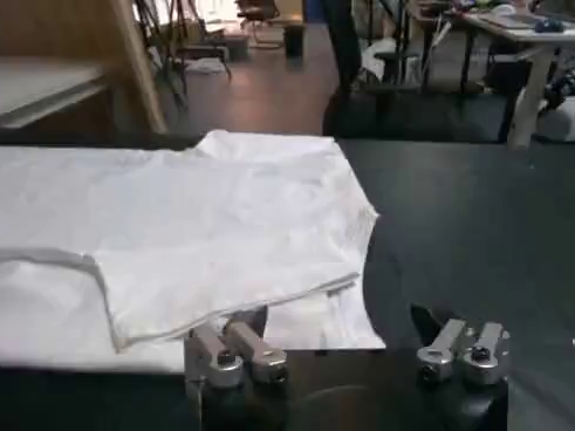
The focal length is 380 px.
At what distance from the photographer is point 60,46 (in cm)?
137.0

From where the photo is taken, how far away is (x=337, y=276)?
12.27 inches

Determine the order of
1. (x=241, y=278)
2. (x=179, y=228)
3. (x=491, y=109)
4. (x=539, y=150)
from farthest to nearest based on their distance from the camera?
(x=491, y=109)
(x=539, y=150)
(x=179, y=228)
(x=241, y=278)

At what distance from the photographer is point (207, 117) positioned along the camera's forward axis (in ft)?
10.982

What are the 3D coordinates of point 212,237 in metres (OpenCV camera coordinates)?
(-0.072, 0.021, 0.378)

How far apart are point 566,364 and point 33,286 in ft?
1.308

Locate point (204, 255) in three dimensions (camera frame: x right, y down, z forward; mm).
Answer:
(-75, 37, 355)

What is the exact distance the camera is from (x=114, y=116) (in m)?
1.237

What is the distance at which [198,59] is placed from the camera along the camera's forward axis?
16.022ft

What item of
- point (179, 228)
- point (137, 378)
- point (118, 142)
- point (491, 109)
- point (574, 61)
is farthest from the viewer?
point (491, 109)

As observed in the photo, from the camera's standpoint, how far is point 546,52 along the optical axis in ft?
4.357

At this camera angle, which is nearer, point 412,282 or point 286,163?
point 412,282

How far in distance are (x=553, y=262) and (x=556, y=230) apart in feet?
0.179

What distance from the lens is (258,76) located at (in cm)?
436.1

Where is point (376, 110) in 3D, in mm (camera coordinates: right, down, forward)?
(327, -383, 1379)

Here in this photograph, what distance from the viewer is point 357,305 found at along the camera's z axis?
29.4 centimetres

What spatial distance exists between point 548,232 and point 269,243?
10.66 inches

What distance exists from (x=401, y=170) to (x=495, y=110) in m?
3.008

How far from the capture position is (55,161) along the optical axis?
1.828 ft

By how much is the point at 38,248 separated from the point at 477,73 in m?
4.153

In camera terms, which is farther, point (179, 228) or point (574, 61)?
point (574, 61)

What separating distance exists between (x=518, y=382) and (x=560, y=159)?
0.362 meters
